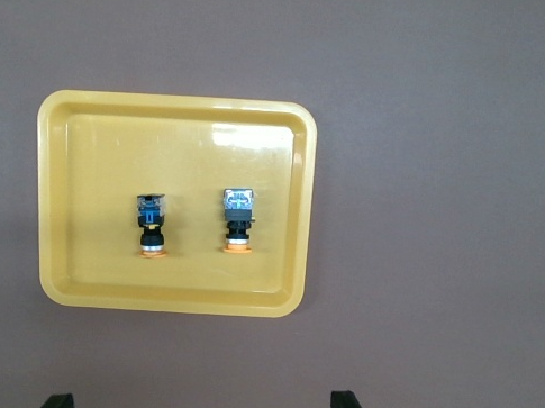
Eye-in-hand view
**Question:** Any idea how wide the yellow tray at (112, 148) is, in centimeters?
**Answer:** about 33 centimeters

**Question:** Where along the depth axis is the yellow tray at (112, 148), counting from the camera, in centimeters?
**Answer:** about 54 centimeters

